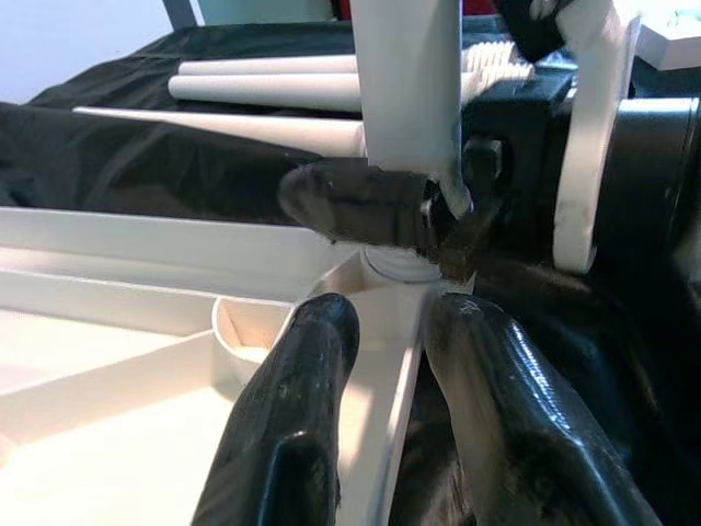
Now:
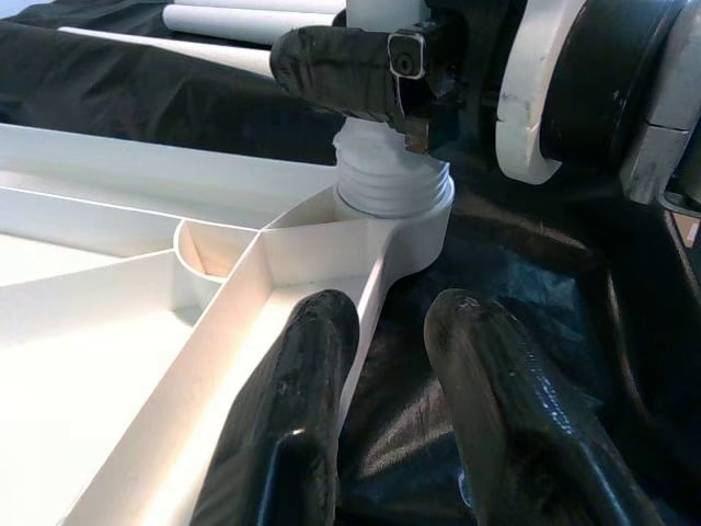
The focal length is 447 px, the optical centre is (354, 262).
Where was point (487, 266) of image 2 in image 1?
hidden
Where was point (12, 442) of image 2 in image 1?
out of view
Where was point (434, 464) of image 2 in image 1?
out of view
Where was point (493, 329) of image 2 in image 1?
on the gripper
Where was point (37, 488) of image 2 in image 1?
out of view
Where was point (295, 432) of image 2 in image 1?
on the gripper
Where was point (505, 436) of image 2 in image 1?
on the gripper
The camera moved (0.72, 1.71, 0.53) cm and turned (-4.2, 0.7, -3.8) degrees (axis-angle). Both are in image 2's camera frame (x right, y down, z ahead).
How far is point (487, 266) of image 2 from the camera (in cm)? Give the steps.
Match in image 1: hidden, so can't triangulate
Depth ≈ 20.0 cm
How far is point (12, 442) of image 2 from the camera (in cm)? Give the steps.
Match in image 1: out of view, so can't triangulate
Depth ≈ 14.5 cm
